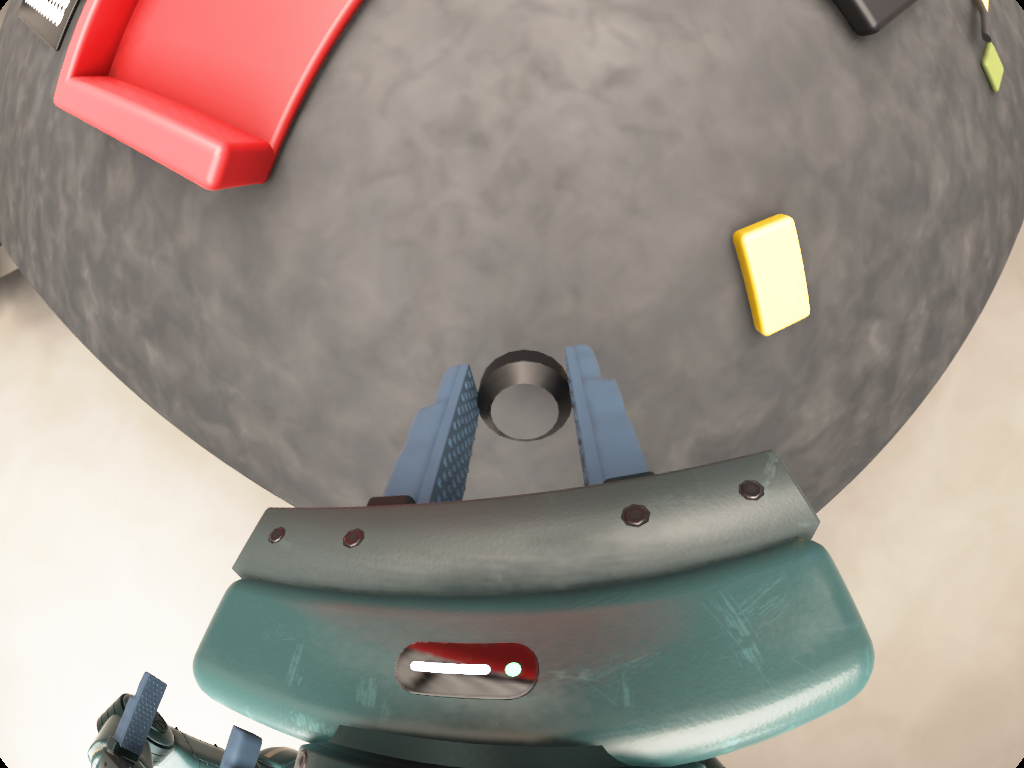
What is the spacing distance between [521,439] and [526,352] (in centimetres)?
3.5

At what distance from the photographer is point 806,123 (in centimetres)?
15.6

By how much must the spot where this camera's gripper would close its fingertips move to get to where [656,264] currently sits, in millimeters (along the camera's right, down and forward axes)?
(86, -71, 65)

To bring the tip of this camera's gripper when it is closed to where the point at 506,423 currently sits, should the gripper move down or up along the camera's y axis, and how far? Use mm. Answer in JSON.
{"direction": "down", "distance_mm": 18}

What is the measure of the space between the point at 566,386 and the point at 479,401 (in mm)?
34

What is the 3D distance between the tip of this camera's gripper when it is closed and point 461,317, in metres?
0.104

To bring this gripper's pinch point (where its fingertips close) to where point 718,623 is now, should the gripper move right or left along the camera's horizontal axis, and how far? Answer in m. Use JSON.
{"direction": "right", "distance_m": 0.022}

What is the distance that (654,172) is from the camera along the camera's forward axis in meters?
0.189

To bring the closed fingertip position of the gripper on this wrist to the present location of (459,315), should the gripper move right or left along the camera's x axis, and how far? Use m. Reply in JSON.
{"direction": "left", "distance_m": 0.037}

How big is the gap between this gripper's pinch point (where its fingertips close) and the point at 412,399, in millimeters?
146

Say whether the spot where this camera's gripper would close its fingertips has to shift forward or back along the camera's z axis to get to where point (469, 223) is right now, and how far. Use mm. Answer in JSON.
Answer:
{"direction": "forward", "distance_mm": 59}

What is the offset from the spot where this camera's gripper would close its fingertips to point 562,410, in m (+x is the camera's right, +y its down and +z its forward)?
(0.016, 0.013, -0.007)

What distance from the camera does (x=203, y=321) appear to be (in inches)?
9.72

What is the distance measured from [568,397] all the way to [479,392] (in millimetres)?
35

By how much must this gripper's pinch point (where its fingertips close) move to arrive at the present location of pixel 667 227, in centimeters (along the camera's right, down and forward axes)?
(9.1, -9.2, 5.3)

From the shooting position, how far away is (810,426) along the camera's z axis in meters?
0.275

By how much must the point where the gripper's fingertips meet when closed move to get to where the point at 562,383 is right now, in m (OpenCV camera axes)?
(0.015, 0.003, -0.009)

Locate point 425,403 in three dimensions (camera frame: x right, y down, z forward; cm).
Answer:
(-6.4, 1.4, 27.7)

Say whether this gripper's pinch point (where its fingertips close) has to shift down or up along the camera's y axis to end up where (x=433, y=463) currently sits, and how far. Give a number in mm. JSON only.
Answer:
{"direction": "down", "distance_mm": 24}

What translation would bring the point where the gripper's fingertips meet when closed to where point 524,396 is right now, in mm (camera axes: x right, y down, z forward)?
(1, 8, -11)
